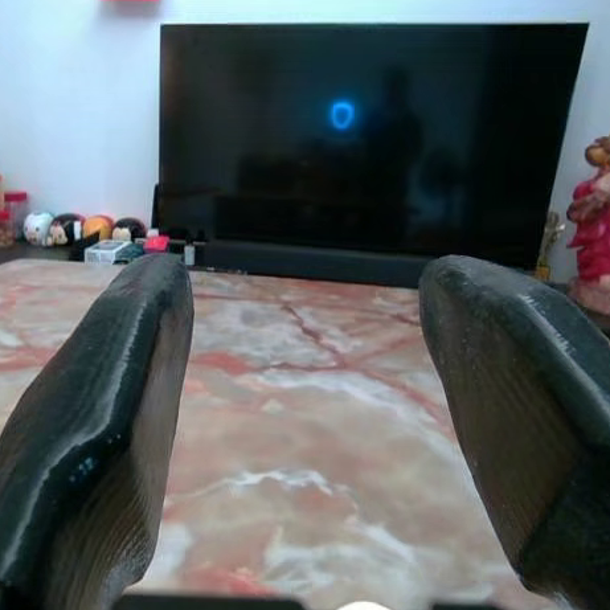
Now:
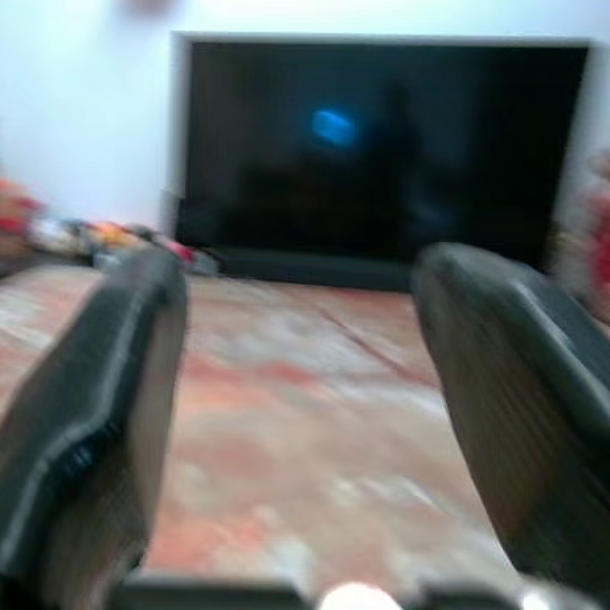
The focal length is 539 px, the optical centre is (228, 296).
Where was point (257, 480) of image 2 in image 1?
hidden
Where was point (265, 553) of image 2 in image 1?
hidden
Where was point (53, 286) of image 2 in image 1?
[18, 279]
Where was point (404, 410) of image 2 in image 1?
[334, 403]
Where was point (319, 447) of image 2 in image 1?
[233, 440]
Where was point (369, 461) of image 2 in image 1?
[281, 454]
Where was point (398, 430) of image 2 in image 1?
[322, 423]
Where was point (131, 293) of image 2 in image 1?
on the gripper
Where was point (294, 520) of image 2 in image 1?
[181, 514]
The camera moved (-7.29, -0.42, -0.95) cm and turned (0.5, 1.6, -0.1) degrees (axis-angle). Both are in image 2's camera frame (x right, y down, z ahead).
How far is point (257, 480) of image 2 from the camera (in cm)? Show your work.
Same point in image 1: hidden, so can't triangulate
Estimated depth: about 34.3 cm
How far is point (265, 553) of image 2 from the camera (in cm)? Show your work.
Same point in image 1: hidden, so can't triangulate
Estimated depth: about 28.1 cm
